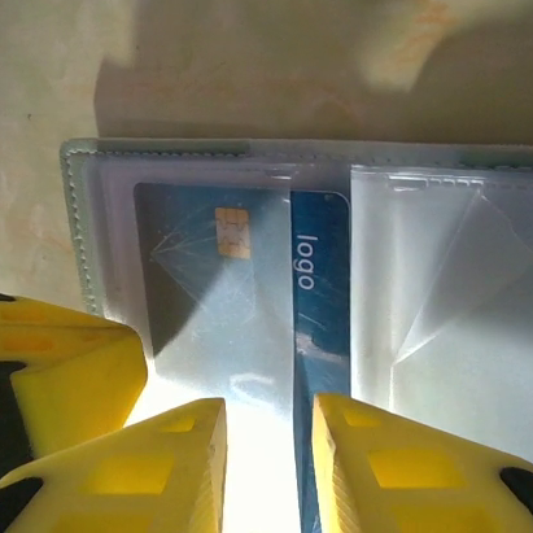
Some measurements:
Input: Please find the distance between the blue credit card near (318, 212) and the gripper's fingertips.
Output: About 4.0 cm
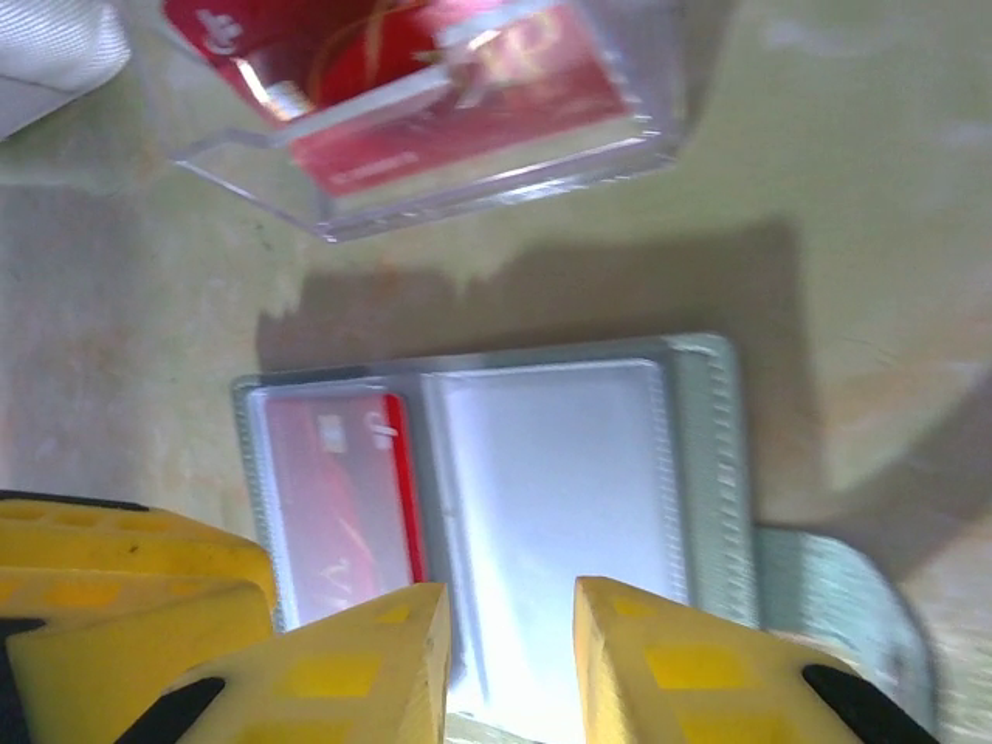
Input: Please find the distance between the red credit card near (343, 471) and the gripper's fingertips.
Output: About 9.1 cm
